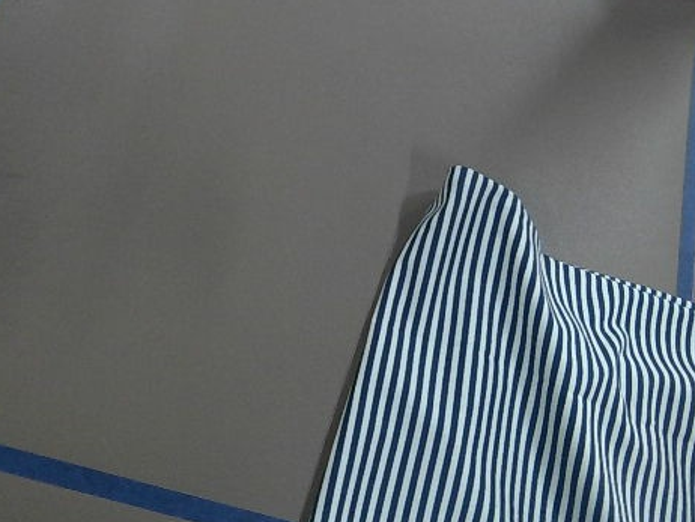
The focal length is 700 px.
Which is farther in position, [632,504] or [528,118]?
[528,118]

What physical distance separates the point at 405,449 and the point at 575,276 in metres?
0.135

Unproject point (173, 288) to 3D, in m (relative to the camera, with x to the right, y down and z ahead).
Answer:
(-0.081, 0.013, 0.326)

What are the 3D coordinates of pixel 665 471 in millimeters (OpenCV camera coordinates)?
(158, 105, 357)

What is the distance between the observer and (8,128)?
0.328 meters

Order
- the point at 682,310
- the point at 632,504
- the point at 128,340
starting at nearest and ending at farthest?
the point at 128,340 < the point at 632,504 < the point at 682,310

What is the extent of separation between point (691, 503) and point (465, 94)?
241 millimetres

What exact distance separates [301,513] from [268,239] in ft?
0.418

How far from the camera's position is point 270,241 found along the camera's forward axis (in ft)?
1.128

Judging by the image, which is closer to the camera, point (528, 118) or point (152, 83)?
point (152, 83)

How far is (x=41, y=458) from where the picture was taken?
0.962 feet

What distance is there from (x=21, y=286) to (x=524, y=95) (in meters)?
0.285

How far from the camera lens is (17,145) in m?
0.327

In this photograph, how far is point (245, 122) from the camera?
35.8 cm

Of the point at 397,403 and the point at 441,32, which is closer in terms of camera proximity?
the point at 397,403

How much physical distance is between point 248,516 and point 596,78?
0.311 m

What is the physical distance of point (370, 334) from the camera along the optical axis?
0.343 m

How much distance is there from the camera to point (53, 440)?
0.973 ft

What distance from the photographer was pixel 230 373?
32.1cm

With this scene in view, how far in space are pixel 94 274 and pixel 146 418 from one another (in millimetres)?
70

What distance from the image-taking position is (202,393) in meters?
0.316

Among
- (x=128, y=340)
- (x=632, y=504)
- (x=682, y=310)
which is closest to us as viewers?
(x=128, y=340)

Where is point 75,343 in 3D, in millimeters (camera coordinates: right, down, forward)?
(-121, 37, 309)
